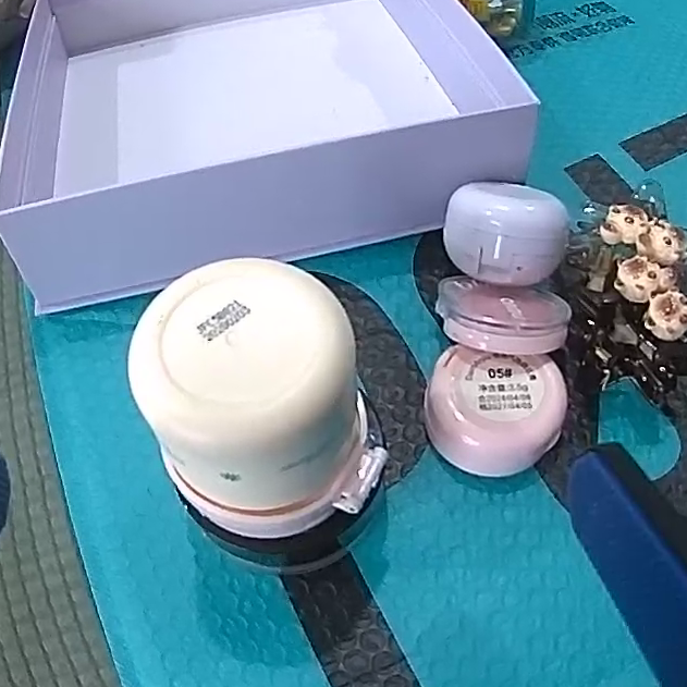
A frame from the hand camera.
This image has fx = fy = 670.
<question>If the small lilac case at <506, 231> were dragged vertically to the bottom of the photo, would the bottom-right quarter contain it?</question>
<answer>yes</answer>
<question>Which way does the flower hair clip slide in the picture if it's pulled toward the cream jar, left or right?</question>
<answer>left</answer>
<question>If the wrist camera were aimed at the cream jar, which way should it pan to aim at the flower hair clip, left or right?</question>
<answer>right</answer>
